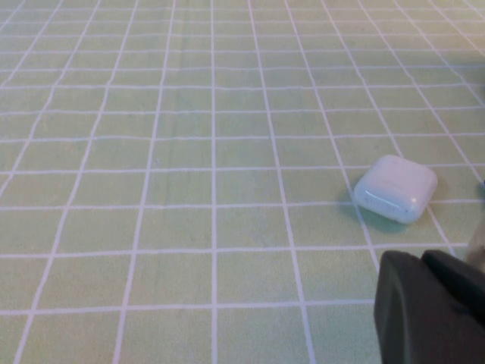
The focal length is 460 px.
Looking at the picture, what's the actual width of the white case? A rough figure will do.
=> 43 mm
